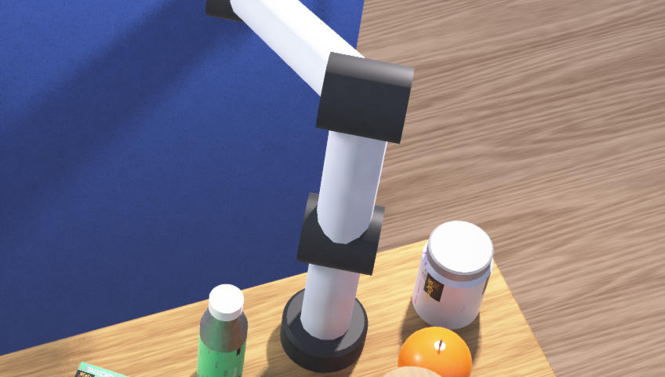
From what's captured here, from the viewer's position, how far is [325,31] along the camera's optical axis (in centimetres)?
140.5

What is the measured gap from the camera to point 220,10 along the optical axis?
5.170ft

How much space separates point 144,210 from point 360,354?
20.85 inches

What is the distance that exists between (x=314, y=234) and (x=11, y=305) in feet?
2.496

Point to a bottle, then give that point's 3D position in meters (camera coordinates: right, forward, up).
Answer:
[223,334], at (-0.096, 1.484, -0.128)

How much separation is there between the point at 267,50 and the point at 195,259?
0.386 m

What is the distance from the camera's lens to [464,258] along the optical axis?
5.149 feet

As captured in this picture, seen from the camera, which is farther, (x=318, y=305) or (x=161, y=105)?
(x=161, y=105)

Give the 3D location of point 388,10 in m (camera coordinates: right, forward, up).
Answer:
(0.090, 2.718, 0.286)

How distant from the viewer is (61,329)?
7.172 ft

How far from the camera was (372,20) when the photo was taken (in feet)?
8.866

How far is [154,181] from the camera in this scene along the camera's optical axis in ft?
6.600

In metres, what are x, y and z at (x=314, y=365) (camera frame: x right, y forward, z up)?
(-0.016, 1.579, -0.165)

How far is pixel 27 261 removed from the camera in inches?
80.35

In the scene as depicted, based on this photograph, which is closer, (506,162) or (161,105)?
(161,105)

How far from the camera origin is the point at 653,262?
97.06 inches

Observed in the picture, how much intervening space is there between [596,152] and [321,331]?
3.657 feet

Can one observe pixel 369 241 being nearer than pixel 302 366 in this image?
Yes
